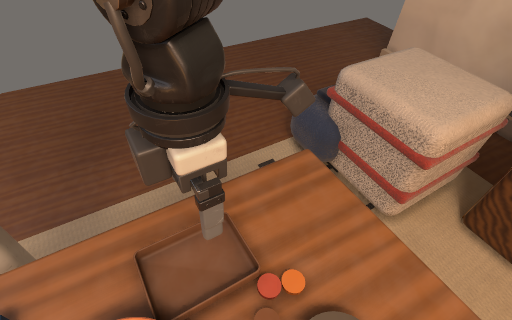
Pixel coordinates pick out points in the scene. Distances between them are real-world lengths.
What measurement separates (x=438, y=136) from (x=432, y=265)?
581 mm

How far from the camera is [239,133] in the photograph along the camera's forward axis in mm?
1780

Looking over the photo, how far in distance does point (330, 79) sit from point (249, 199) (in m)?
1.957

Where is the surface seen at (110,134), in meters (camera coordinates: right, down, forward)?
(-0.846, -0.148, 1.709)

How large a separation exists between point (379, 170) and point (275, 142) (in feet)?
2.079

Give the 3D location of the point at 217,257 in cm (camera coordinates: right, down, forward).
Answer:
(-6.1, 15.6, 46.9)

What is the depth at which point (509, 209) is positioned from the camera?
1188mm

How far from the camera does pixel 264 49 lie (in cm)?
257.6

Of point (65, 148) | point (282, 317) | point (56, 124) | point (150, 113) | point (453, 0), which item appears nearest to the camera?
point (150, 113)

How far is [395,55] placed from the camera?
4.594 feet

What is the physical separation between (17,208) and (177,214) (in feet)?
4.098

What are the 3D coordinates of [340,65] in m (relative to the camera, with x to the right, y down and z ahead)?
(0.705, -0.788, 2.451)

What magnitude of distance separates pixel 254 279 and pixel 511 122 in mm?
2155

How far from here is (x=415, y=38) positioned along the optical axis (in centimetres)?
223.0

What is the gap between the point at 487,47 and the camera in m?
1.860

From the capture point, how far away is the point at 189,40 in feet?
0.536

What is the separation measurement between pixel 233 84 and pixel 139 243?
0.372 m

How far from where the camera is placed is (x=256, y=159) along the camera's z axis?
1.624m

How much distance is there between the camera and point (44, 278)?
1.425ft

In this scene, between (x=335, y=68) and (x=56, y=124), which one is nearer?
(x=56, y=124)

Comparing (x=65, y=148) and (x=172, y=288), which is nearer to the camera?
(x=172, y=288)

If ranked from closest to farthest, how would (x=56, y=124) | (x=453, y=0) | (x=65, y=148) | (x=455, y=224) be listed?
(x=455, y=224) → (x=65, y=148) → (x=56, y=124) → (x=453, y=0)

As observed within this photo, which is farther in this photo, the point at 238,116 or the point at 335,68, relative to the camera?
the point at 335,68
